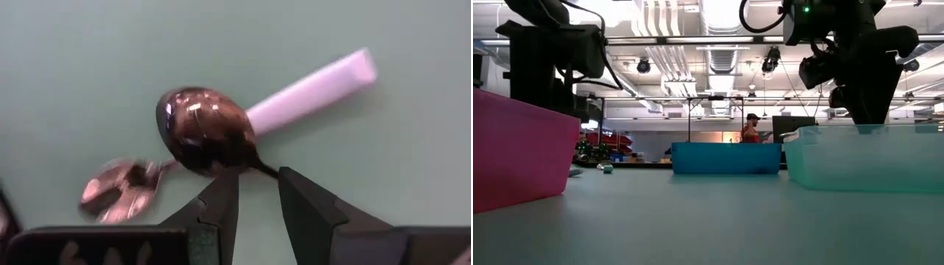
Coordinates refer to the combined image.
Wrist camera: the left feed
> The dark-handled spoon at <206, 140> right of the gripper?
No.
